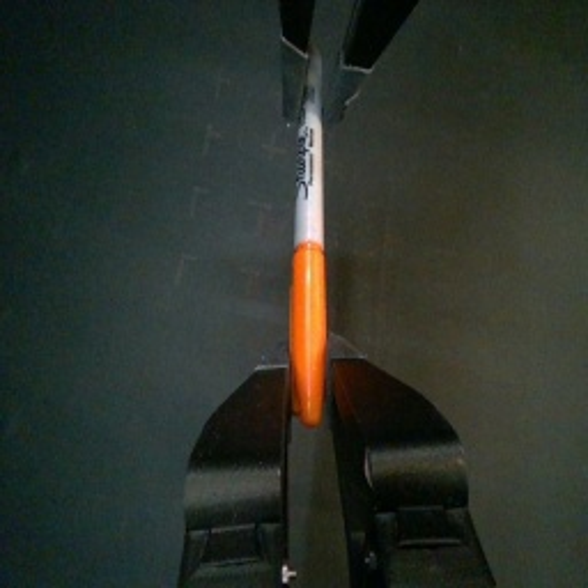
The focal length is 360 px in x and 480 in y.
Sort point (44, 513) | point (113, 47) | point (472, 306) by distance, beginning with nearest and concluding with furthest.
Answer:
point (44, 513) → point (472, 306) → point (113, 47)

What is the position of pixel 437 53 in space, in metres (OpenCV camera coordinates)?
(0.124, -0.158, 0.307)

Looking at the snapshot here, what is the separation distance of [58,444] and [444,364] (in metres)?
0.26

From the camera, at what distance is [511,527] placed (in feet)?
0.74

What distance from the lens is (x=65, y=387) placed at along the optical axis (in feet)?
0.78

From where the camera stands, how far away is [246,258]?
0.26 metres

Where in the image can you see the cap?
[306,345]

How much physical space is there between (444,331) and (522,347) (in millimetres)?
56

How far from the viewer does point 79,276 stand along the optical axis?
0.26 meters

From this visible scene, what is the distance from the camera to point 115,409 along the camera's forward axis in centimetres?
23.6

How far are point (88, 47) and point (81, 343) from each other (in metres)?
0.19

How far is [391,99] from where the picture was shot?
0.29 metres

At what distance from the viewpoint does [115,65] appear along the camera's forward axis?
29.5cm

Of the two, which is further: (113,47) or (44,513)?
(113,47)

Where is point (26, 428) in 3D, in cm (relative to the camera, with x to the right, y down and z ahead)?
(-17.4, 6.4, 23.2)

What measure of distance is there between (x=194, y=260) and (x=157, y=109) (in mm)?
104

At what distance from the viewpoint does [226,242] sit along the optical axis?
26.4cm

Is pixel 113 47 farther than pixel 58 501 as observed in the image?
Yes
